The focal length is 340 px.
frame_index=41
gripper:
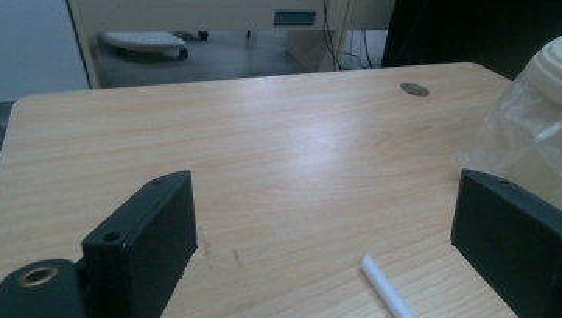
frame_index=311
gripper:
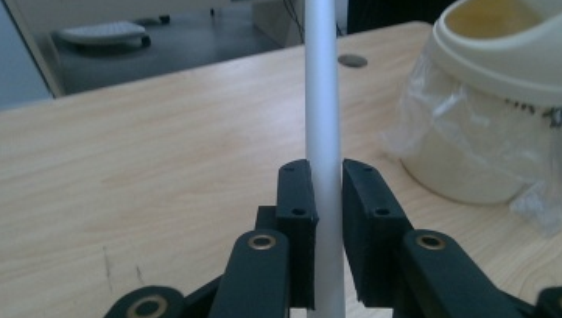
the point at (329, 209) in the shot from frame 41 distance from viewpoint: 0.312 m
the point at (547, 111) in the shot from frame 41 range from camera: 0.276 m
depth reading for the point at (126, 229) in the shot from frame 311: 0.291 m
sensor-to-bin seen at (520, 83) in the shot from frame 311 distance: 0.233 m
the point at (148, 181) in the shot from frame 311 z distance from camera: 0.334 m
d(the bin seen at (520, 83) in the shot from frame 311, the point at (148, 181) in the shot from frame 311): 0.324 m
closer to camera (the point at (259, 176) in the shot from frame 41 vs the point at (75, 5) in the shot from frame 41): The point at (259, 176) in the shot from frame 41
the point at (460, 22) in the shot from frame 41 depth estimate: 1.354 m
